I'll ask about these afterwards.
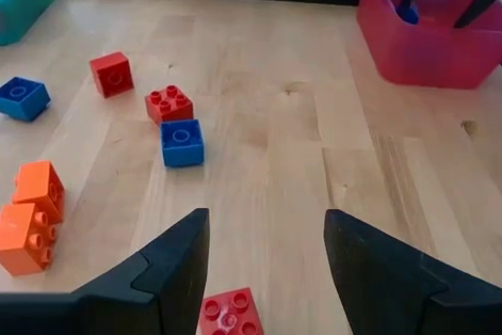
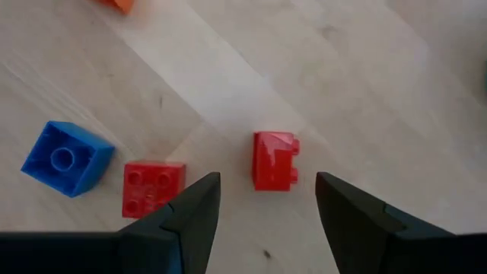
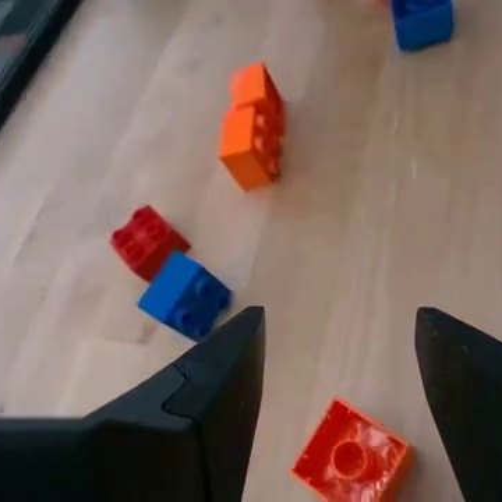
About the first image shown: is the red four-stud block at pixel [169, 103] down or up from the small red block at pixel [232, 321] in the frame up
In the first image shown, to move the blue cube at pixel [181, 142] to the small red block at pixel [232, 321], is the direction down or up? down
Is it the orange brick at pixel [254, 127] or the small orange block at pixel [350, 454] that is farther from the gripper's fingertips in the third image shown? orange brick
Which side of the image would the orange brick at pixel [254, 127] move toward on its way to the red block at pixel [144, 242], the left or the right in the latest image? left
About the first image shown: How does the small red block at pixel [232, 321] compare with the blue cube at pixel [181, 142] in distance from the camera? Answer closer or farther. closer
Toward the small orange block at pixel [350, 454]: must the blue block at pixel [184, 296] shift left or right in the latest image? right
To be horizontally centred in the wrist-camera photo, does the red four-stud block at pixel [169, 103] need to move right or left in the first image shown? right
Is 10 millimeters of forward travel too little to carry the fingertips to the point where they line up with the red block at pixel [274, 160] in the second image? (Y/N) Y
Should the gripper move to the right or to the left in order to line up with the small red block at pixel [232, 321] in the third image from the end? left
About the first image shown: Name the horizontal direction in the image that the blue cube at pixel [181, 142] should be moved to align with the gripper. right
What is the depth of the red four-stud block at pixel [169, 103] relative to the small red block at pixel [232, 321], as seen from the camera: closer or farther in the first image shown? farther
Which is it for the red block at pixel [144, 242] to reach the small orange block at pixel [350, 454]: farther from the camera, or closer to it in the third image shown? closer
